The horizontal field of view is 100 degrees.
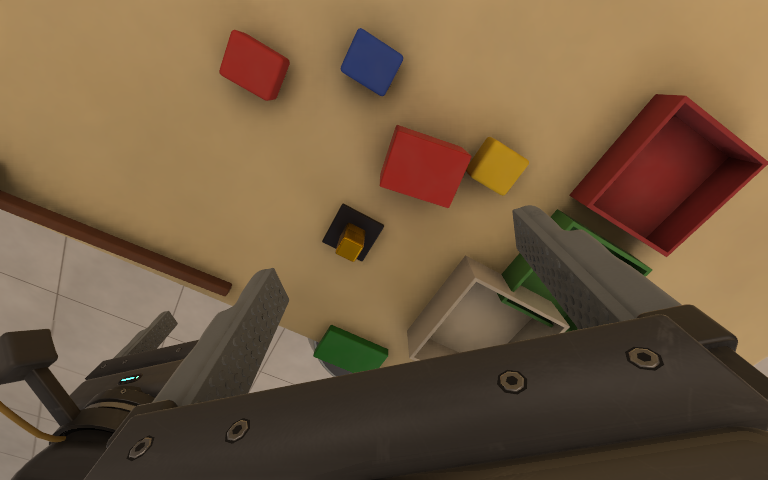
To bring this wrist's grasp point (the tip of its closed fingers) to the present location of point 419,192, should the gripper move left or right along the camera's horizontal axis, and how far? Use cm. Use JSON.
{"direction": "right", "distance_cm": 3.3}

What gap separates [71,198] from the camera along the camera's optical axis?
40.5 centimetres

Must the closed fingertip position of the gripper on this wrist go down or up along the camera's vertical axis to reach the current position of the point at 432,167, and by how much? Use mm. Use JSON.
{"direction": "up", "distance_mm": 82}

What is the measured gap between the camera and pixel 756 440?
39 mm

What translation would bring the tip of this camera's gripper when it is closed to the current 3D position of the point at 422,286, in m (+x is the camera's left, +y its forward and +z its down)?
(-0.050, 0.306, 0.057)

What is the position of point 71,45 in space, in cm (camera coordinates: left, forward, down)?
(31.8, 33.3, -19.8)

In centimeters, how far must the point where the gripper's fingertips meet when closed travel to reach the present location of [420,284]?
31.3

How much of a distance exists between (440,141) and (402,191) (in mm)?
69

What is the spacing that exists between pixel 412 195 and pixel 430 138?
0.063 metres

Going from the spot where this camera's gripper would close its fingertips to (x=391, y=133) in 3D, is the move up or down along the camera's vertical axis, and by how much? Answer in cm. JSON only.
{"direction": "up", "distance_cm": 12.8}

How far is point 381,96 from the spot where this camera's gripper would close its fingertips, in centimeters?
25.7

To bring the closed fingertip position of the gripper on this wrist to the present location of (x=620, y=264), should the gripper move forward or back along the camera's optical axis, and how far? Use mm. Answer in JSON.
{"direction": "back", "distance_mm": 61}

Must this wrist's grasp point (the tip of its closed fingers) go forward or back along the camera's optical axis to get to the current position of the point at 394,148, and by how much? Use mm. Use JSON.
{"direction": "forward", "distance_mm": 174}

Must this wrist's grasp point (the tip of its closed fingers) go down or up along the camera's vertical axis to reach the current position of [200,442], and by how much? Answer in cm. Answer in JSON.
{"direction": "down", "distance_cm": 2.9}

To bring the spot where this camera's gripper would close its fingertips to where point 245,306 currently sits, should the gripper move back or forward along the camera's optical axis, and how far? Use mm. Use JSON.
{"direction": "back", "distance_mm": 24}

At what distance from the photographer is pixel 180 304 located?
4.566 feet

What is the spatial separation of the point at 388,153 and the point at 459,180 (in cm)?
8.0

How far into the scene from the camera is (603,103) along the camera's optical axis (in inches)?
13.90

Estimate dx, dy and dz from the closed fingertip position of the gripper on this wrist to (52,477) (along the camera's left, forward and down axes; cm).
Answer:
(19.7, 3.8, 13.0)

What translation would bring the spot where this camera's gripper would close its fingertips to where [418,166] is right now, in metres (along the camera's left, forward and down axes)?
(-0.031, 0.182, -0.083)
